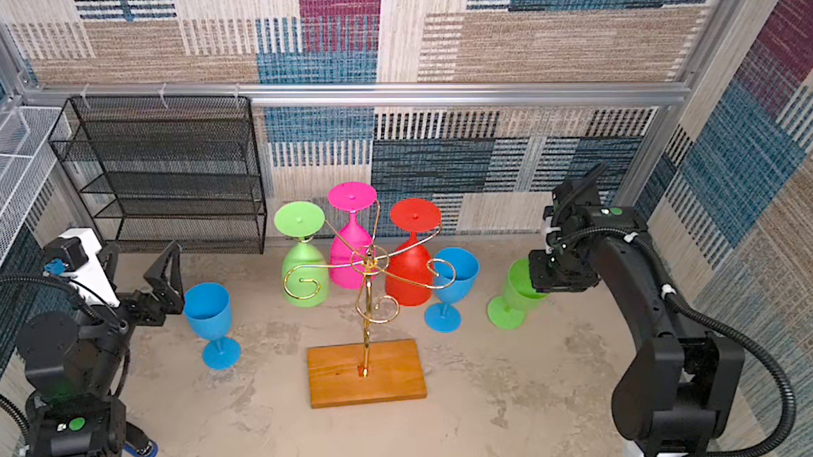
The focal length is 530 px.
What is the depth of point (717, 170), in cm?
90.4
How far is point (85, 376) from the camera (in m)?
0.546
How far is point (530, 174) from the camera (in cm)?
114.2
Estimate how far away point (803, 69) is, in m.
0.733
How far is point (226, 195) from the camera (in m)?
1.166
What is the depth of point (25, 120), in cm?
92.7
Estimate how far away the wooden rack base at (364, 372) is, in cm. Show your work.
Real size ~ 22.0 cm
Opposite edges: (306, 378), (422, 366)
Size in the image = sqrt((422 - 306)**2 + (378 - 366)**2) = 117 px
Distance = focal length * real size / size in the image = 530 * 22.0 / 117 = 99.7 cm
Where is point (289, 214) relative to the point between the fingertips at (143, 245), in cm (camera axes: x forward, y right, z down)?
11.7, 17.8, -5.8
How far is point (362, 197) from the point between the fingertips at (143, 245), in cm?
33.0
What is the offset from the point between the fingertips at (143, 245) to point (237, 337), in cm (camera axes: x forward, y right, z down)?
38.5, 5.1, 15.1
